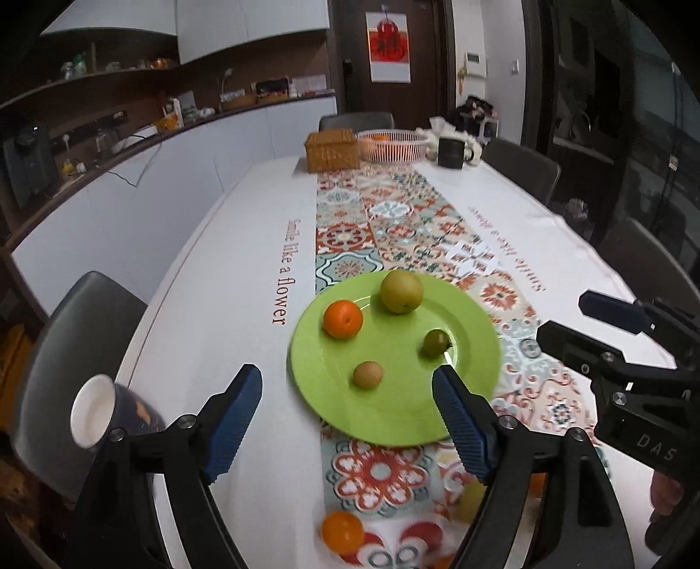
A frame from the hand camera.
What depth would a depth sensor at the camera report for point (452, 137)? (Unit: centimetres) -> 74.9
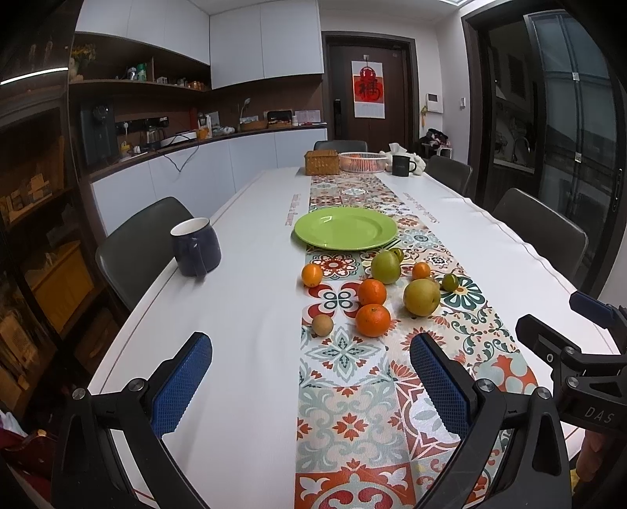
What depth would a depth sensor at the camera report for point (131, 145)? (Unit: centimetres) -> 108.4
